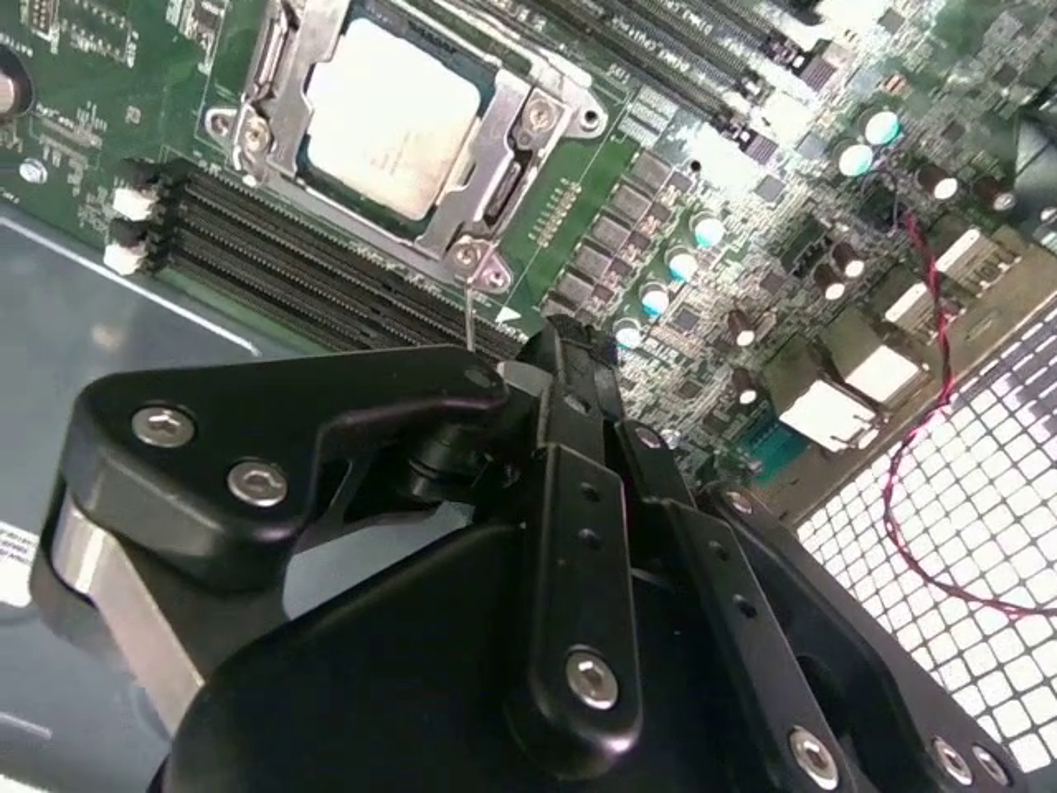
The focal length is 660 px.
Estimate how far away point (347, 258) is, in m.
0.21
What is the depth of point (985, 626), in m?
0.14
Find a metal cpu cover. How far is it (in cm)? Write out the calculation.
Pixel: (435, 144)
Edge pixels: (259, 42), (529, 184)
Apparent size = √((529 − 259)² + (184 − 42)²) = 305 px
True size ≈ 8.2 cm
Distance from the camera = focal length × true size ÷ apparent size = 660 × 8.2 ÷ 305 = 17.7 cm
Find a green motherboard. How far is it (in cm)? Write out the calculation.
Pixel: (714, 222)
Edge pixels: (81, 240), (1021, 240)
Apparent size = 1021 − 81 = 940 px
True size ≈ 28.8 cm
Distance from the camera = focal length × true size ÷ apparent size = 660 × 28.8 ÷ 940 = 20.2 cm
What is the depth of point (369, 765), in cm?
5.3
